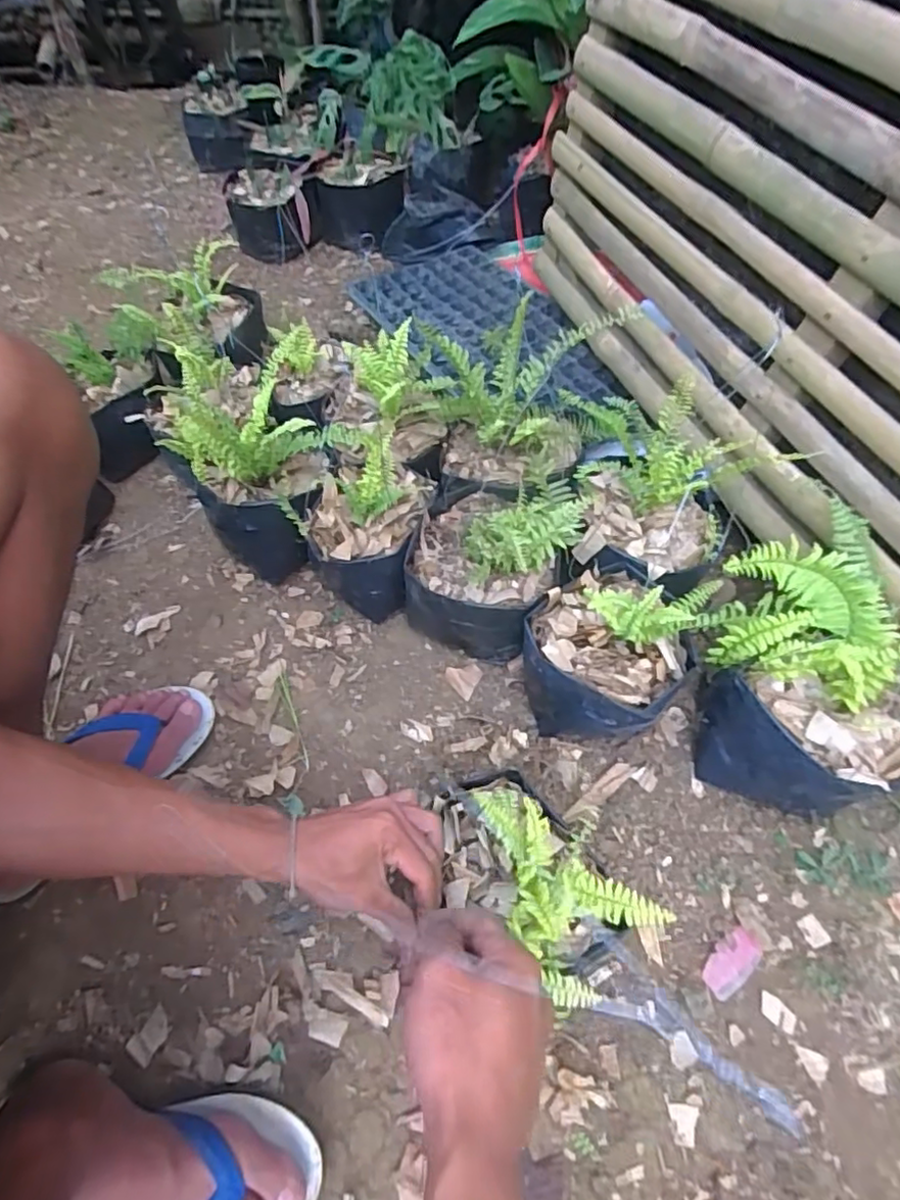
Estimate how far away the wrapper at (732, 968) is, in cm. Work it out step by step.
Endpoints: (754, 936), (710, 994)
Physical span ≈ 6.4 cm
Span in the image = √((754 - 710)² + (994 - 936)²) = 73 px
Focal length ≈ 620 px
Distance from the camera = focal length × physical span / span in the image = 620 × 6.4 / 73 = 54.4 cm
